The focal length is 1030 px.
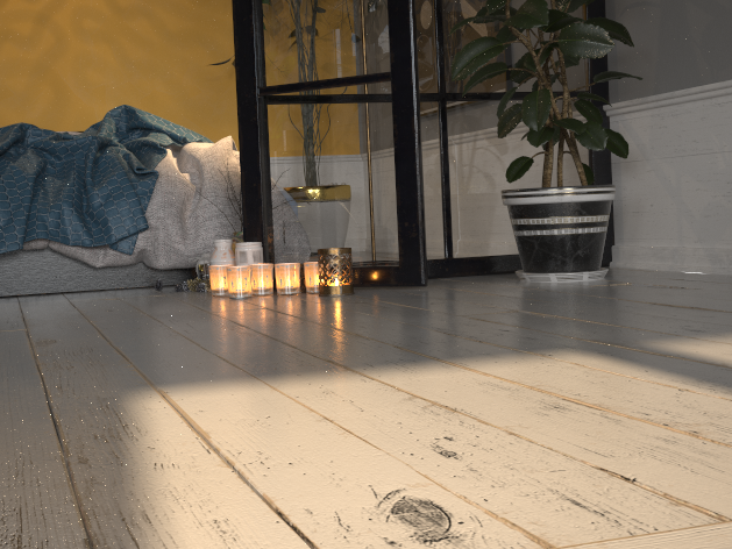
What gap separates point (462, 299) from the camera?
2801 mm

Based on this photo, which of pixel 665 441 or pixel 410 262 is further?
pixel 410 262

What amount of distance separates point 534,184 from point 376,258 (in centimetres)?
84

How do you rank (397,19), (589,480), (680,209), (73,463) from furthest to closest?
(680,209)
(397,19)
(73,463)
(589,480)

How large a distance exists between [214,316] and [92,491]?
1.63 metres

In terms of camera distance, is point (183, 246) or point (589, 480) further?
point (183, 246)

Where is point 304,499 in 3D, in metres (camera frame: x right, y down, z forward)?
(-0.05, 0.20, 0.91)

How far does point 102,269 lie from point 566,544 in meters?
3.17

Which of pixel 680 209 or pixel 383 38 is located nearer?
pixel 383 38

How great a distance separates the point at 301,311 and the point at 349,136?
2.60ft

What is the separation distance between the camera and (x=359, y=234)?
325cm

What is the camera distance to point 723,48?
3255 mm

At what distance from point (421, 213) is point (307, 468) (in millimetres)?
2161

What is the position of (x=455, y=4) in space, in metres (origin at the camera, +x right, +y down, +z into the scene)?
(0.32, -0.96, 3.63)

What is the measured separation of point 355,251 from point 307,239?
0.18 metres

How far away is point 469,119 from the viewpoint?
12.0 feet

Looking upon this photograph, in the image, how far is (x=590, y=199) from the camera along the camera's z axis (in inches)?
126

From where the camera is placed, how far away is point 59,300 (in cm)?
336

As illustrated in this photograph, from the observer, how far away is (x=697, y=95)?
336 centimetres

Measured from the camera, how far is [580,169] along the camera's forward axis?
3.31 m

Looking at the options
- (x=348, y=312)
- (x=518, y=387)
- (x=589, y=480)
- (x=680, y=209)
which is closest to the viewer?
(x=589, y=480)

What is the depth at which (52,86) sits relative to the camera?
18.7 feet

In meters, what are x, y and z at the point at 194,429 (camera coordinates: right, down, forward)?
(-0.21, 0.19, 1.24)
